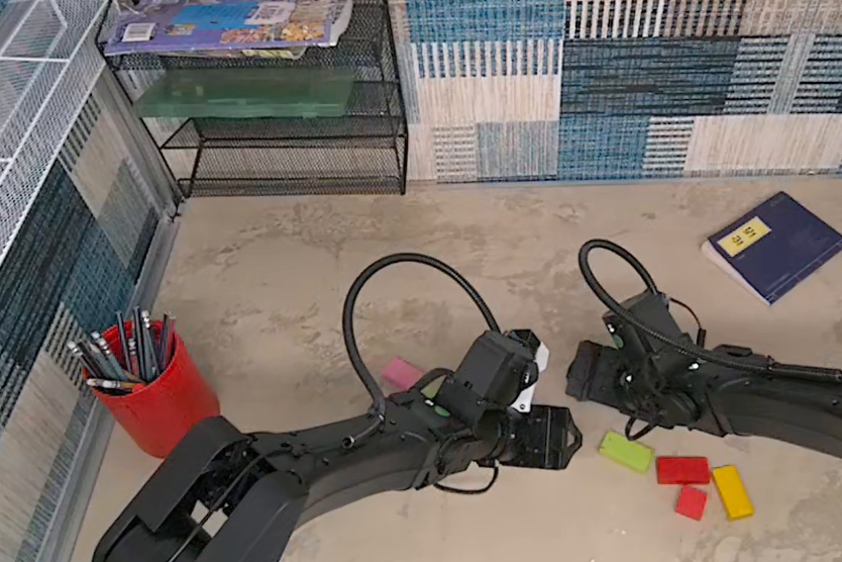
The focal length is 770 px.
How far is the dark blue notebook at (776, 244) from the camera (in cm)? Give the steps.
Actual size ≈ 13.2 cm
Edge pixels: (748, 210), (804, 279)
Size in pixels = √((804 - 748)² + (279 - 210)²) = 89 px
Depth = focal length · actual size / size in pixels = 770 · 13.2 / 89 = 114.2 cm
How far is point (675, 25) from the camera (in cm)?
106.9
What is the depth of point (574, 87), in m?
1.14
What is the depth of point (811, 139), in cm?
122.5
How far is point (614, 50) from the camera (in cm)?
109.1
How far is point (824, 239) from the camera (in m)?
1.15
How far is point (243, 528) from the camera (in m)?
0.47
